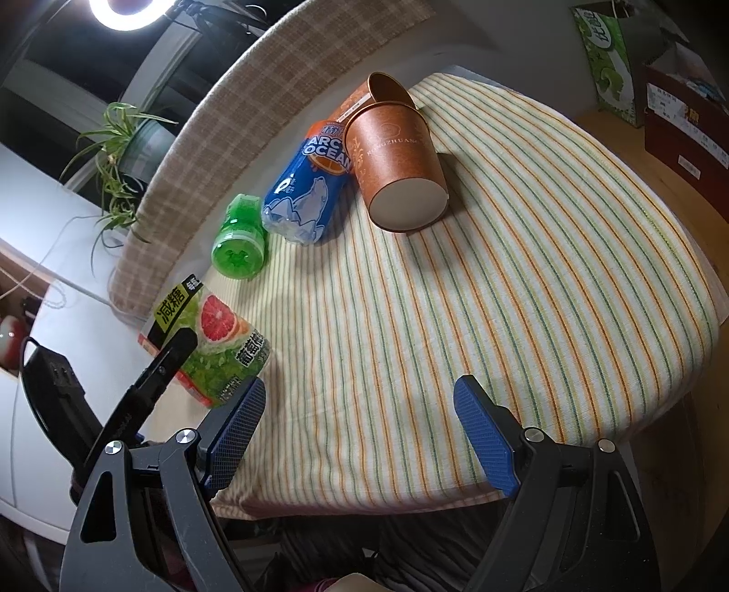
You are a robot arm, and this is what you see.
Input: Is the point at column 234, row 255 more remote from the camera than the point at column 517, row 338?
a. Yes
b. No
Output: a. Yes
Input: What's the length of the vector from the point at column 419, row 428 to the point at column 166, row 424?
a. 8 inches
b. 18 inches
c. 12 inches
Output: b. 18 inches
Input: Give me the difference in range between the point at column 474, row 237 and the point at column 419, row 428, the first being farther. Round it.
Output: 1 inch
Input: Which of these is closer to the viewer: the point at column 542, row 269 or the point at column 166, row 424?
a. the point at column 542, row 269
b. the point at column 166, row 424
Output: a. the point at column 542, row 269
